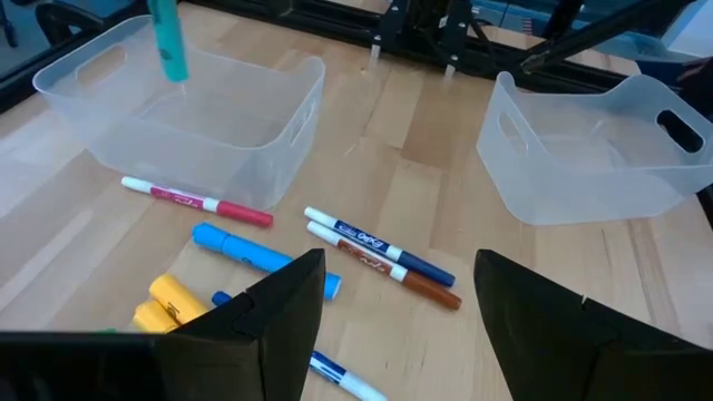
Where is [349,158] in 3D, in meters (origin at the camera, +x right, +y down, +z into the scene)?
(-0.010, -0.046, 0.367)

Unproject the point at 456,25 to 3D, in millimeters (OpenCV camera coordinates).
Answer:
(129, -239, 478)

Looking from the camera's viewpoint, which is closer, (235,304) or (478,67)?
(235,304)

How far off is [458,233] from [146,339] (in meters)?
0.307

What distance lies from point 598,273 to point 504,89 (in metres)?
0.184

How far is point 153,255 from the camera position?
0.275 m

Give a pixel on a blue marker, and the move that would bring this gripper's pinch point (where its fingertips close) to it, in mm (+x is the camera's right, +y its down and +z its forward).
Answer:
(261, 258), offset (-83, 22, 159)

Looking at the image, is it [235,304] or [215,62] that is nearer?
[235,304]

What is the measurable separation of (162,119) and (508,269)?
0.384 metres

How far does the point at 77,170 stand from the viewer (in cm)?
31.7

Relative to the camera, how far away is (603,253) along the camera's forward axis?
328mm

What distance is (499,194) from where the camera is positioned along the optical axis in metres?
0.360

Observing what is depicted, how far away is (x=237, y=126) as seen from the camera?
1.240 ft

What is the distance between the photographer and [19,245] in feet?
0.878

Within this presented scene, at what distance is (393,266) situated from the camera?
0.283m

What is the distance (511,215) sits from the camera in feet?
1.130

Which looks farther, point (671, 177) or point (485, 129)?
point (485, 129)

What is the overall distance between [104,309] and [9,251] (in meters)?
0.093
